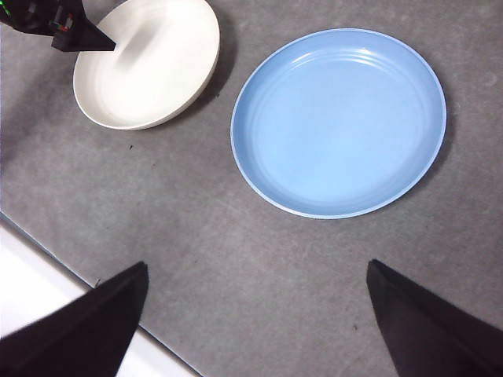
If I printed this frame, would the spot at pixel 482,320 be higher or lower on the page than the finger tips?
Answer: lower
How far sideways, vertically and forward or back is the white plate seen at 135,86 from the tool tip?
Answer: left 0.153m, up 0.029m, forward 0.357m
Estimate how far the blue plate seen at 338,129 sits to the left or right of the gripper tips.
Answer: right 0.080m
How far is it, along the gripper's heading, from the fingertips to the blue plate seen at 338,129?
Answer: 0.246m
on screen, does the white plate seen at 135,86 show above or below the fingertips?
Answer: above
